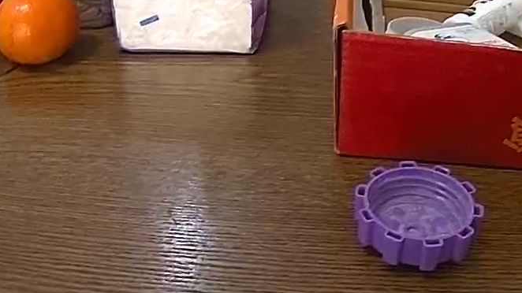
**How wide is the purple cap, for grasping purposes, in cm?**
approximately 5.2 centimeters

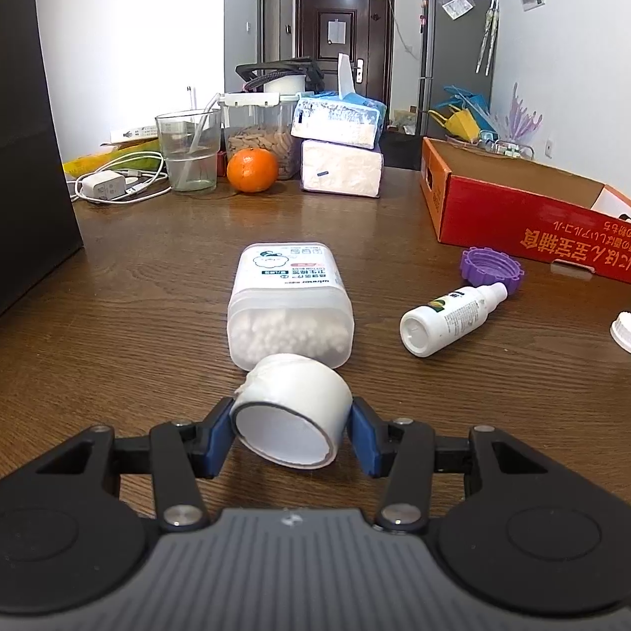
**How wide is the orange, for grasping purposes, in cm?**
approximately 6.2 centimeters

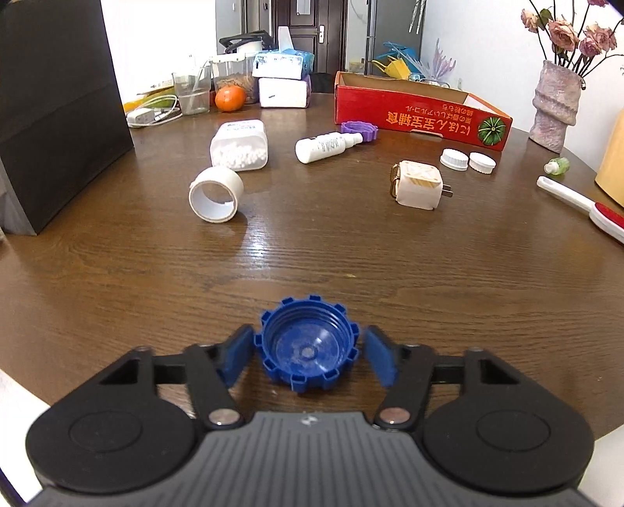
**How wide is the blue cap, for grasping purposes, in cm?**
approximately 5.0 centimeters

